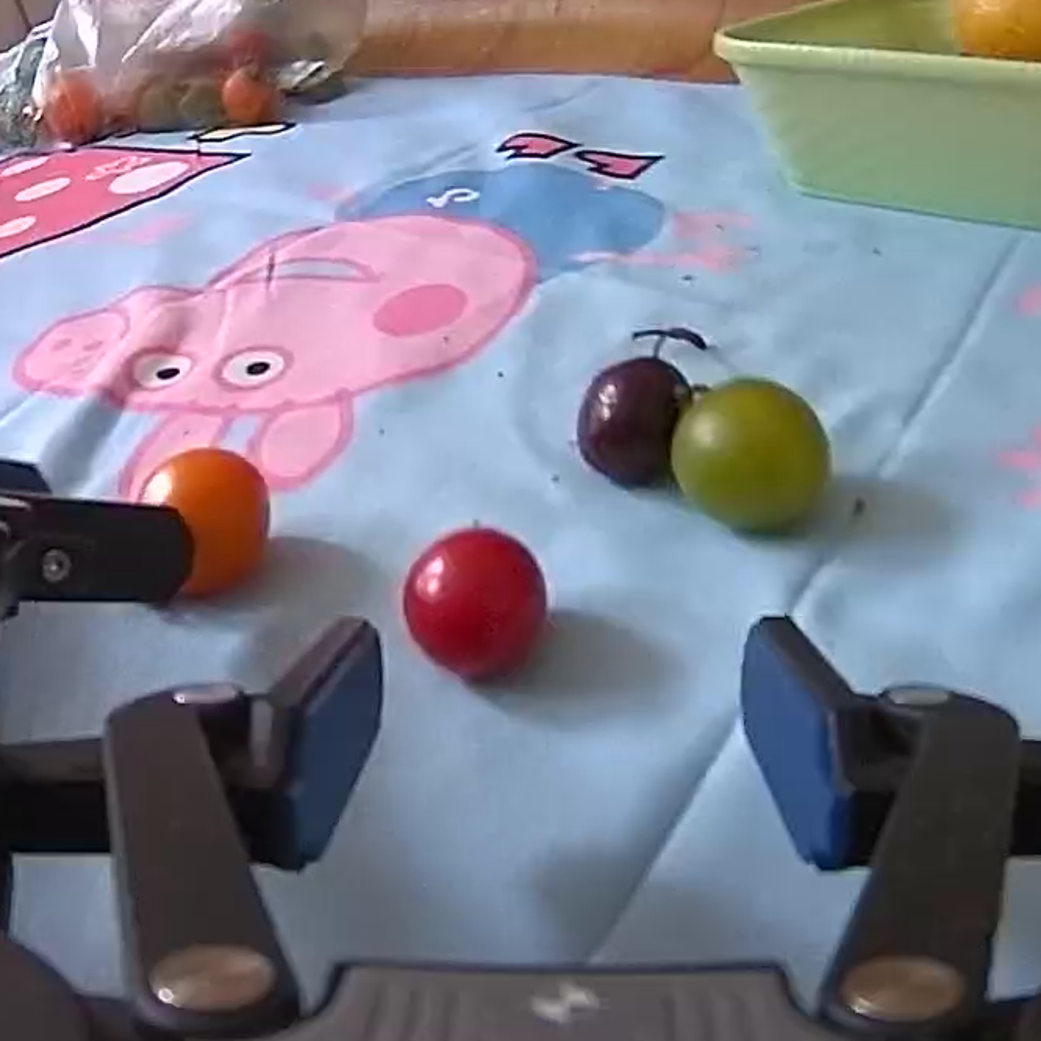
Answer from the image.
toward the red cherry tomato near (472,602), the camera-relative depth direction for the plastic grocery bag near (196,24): closer
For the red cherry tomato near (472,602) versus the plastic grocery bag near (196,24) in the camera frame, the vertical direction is down.
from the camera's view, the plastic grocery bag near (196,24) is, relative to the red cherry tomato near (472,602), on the left.
